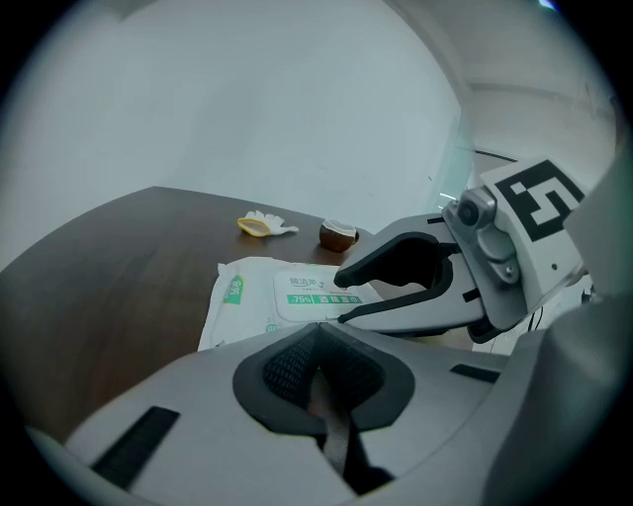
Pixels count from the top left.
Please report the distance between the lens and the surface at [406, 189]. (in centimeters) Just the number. 112
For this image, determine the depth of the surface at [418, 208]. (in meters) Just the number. 1.34
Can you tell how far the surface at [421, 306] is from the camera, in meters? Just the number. 0.09
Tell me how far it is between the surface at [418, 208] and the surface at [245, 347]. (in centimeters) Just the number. 173
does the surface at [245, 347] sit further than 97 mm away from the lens no
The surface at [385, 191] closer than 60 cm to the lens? no
